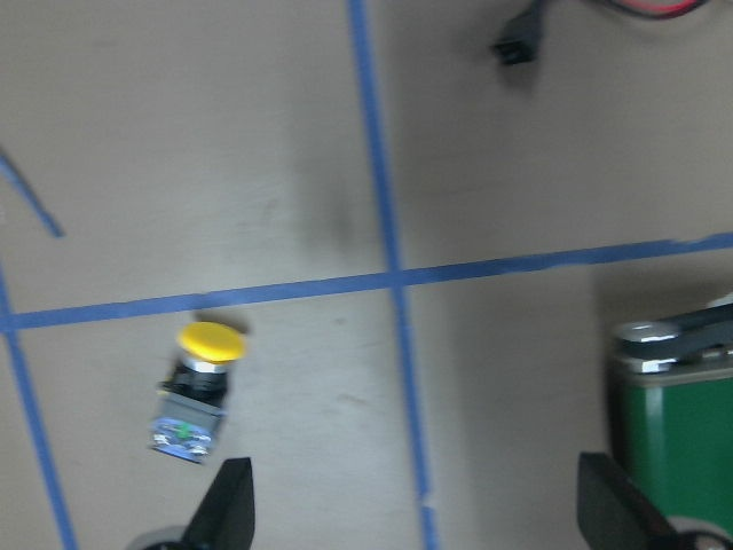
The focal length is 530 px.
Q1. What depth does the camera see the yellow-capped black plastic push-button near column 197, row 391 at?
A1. 32.8cm from the camera.

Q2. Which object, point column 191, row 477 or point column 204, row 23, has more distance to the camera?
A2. It's point column 191, row 477.

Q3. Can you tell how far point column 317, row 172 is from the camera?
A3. It's roughly 31.5cm from the lens.

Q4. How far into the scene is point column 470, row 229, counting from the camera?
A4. It's roughly 32.1cm from the lens.

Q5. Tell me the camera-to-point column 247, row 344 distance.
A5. Depth: 33.2cm.

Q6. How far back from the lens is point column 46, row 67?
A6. Around 31.0cm.

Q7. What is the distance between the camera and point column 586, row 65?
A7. Roughly 30.5cm.

